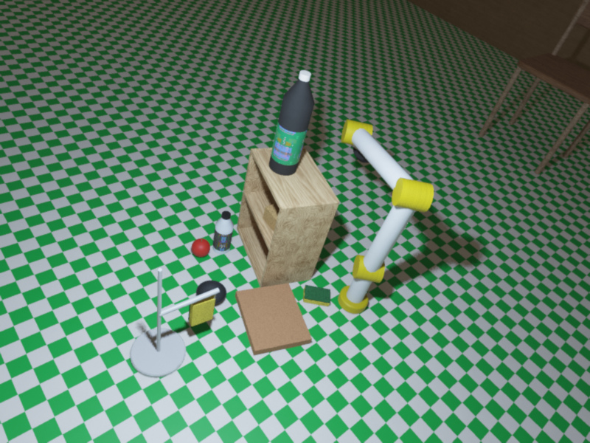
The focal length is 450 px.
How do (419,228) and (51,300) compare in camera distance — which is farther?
(419,228)

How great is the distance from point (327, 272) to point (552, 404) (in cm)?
82.0

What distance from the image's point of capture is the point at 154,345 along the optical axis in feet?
4.104

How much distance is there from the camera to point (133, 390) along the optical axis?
3.815 feet

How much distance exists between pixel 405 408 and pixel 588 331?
0.875m

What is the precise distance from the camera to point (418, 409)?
1298 millimetres

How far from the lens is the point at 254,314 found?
1378 millimetres

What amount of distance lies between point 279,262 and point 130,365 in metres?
0.520

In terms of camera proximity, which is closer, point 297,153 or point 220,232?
point 297,153

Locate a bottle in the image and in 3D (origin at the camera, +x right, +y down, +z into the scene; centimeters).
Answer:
(223, 233), at (-23.9, 4.0, 149.3)

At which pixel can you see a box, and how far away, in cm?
[272,318], 138.2 cm

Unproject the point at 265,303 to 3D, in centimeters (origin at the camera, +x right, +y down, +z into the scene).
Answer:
(-9.4, 25.9, 141.6)

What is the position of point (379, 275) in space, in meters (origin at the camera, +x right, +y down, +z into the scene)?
(0.259, 0.164, 1.380)

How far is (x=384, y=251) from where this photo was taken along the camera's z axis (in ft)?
4.245

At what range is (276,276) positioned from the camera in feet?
4.836

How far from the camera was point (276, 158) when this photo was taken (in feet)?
4.364

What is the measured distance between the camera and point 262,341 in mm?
1318

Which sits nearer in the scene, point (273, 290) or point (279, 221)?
point (279, 221)

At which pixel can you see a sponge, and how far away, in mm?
(316, 295), 1487 mm

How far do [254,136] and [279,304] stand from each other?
98.0 centimetres
